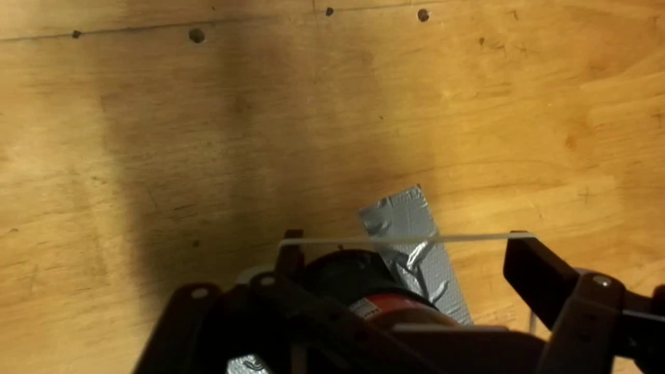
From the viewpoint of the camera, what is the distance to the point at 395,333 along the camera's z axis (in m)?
0.095

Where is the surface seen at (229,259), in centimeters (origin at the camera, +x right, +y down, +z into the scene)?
(-6.5, 4.5, 24.0)

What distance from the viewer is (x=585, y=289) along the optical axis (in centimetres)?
10.9

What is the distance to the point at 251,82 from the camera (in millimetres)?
243

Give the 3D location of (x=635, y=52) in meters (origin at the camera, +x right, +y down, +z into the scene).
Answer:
(0.238, -0.108, 0.301)

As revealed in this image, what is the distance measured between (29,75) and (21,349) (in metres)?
0.157

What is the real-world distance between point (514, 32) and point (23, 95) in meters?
0.321

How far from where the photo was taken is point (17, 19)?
8.57 inches

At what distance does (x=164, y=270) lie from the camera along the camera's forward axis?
23.2 cm

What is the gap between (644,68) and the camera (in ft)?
0.992

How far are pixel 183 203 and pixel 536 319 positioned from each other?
26.0 centimetres

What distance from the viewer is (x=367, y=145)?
0.846 ft

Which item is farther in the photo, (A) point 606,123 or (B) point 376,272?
(A) point 606,123

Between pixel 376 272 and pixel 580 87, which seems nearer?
pixel 376 272

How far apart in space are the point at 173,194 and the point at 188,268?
0.047m

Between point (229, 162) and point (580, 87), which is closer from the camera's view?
point (229, 162)

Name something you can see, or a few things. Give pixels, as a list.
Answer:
- thin pale band [467, 238]

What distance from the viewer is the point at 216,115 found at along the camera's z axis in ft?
0.783
